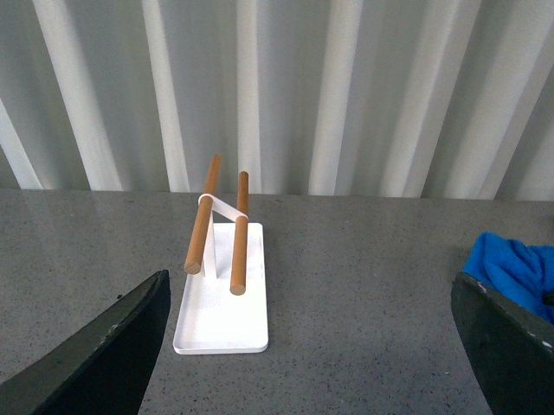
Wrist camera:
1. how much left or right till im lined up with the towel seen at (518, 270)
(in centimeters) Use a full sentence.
The off-center distance of the towel seen at (518, 270) from the gripper centerline is 29.6 centimeters to the right.
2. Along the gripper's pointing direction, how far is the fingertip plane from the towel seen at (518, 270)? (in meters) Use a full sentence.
Counting only the direction the gripper points, the towel seen at (518, 270) is ahead of the jaw tips by 0.259 meters.
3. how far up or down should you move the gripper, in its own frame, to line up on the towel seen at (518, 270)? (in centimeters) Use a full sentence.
The TCP, moving up or down in gripper coordinates to center on the towel seen at (518, 270), needs to go 20.9 centimeters down.
